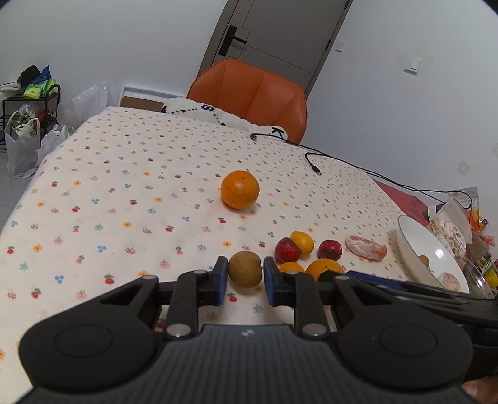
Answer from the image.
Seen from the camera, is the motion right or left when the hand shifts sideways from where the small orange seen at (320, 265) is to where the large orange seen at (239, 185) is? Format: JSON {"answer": "left"}
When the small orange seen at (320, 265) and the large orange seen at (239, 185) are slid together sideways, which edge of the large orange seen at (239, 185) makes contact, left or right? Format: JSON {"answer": "right"}
